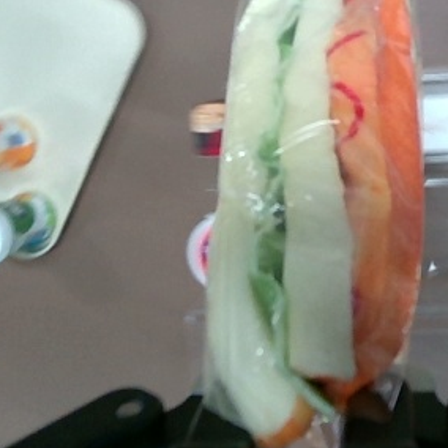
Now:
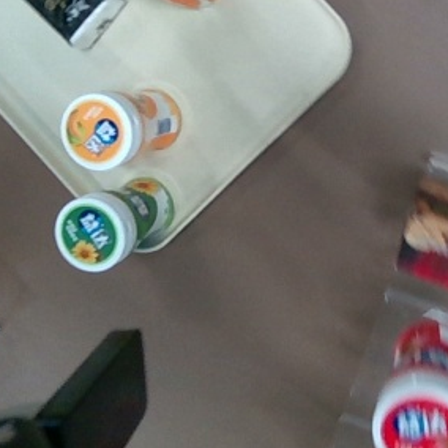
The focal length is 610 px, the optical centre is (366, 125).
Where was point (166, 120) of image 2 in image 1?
[17, 135]
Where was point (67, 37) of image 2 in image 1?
out of view
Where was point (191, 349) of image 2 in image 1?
[111, 325]
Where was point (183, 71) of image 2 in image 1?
[22, 93]
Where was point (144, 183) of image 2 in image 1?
[19, 196]
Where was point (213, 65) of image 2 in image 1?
[44, 79]
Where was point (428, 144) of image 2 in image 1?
hidden
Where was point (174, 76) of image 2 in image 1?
[16, 100]
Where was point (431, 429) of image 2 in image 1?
hidden
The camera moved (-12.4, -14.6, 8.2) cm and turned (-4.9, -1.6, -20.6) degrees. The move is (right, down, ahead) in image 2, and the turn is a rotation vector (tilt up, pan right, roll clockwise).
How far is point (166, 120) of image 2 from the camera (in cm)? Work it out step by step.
Same point in image 1: (17, 135)
Lens distortion: small
Corrected for the turn = (17, 135) rotated by (4.9, 1.6, 20.6) degrees = (63, -36)
Parallax in y = -36 - 120 = -156 px
Pixels from centre = -36 - 125 = -161 px
Depth = (focal length × move down - pixels from centre × move ahead) / parallax = (610 × (-14.6) - (-161) × 8.2) / (-156) = (-8906 - (-1320.2)) / (-156) = -7585.8 / (-156) = 48.6 cm
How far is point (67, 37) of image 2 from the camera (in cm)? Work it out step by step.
Same point in image 1: out of view, so can't triangulate
Estimated depth ≈ 47.5 cm
